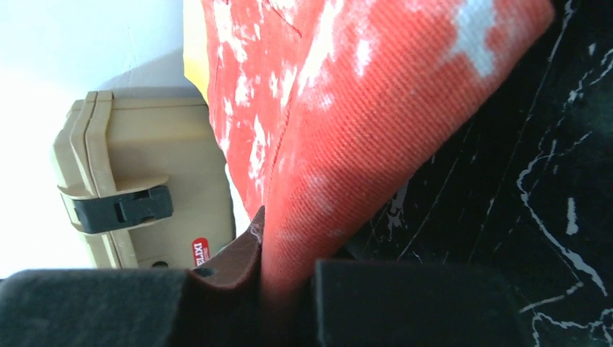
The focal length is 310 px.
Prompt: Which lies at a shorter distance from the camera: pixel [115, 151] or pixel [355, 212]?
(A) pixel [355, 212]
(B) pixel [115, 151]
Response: A

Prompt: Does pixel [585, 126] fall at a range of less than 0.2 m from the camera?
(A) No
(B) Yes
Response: B

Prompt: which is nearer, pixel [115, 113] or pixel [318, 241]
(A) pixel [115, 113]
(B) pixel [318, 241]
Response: B

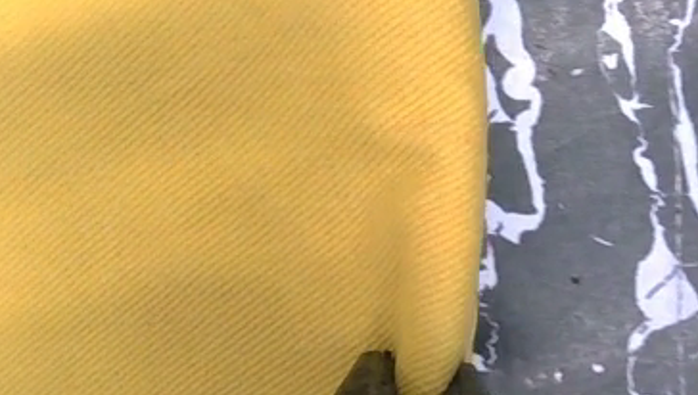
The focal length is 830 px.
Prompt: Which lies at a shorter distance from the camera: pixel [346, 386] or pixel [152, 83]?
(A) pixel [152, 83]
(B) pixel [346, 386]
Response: B

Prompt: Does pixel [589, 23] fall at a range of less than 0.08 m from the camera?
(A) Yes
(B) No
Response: B

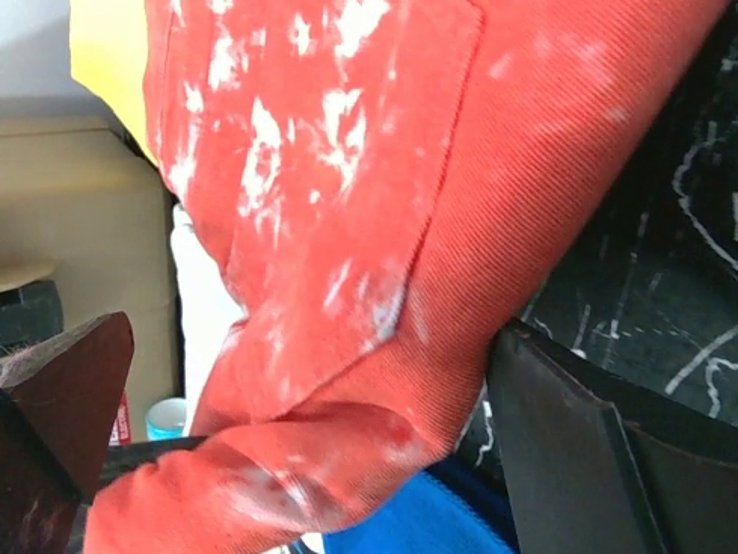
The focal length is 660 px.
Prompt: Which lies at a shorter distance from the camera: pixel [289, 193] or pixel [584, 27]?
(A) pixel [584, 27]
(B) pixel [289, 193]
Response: A

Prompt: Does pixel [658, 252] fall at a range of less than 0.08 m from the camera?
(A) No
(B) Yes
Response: A

